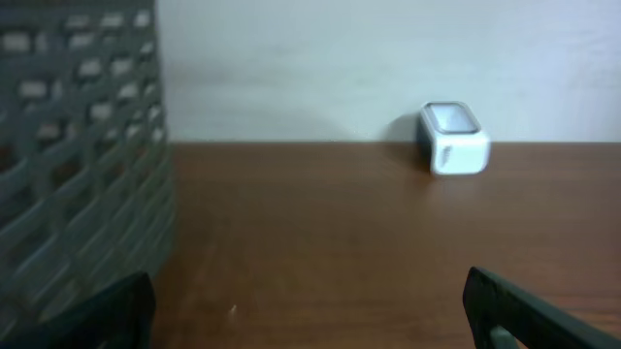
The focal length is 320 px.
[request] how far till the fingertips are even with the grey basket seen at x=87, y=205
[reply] 8.8 centimetres
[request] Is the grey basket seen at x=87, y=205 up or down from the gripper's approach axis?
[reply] down
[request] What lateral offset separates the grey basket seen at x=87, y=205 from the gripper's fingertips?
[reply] 13.3 centimetres to the left
